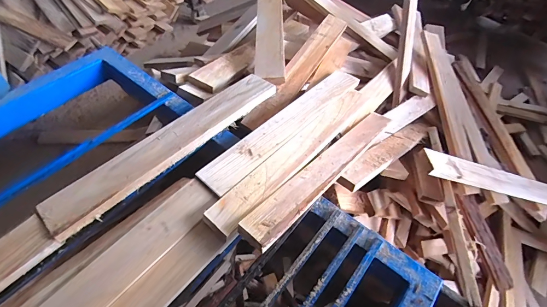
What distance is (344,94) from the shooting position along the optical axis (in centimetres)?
74.3

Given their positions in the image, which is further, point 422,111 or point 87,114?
point 87,114

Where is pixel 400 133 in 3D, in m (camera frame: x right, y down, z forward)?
(0.343, -0.054, 0.833)

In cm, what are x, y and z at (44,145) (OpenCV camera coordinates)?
(-115.6, -4.0, 155.3)

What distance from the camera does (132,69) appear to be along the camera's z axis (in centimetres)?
72.2

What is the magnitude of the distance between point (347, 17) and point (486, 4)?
59.68 inches

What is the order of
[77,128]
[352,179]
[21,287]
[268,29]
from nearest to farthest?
[21,287]
[352,179]
[268,29]
[77,128]

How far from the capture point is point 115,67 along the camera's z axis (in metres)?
0.716

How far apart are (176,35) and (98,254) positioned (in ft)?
6.494

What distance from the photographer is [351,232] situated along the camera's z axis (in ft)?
1.679

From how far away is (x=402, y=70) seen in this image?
3.002ft

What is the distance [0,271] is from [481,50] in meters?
2.570

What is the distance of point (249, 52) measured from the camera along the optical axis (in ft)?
2.764

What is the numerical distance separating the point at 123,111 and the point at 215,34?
84.3cm

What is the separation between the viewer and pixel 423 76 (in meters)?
0.900

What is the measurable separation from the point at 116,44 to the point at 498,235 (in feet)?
6.533

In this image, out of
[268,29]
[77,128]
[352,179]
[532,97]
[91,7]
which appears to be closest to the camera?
[352,179]

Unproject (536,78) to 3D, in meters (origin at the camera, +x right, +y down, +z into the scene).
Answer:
(1.650, -0.471, 1.932)

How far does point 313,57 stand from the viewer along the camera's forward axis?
2.692 ft

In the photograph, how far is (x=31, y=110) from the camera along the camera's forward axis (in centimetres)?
66.1

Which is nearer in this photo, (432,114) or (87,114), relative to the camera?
(432,114)

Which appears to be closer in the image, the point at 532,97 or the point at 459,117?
the point at 459,117

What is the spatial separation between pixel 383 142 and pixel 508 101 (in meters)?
1.505
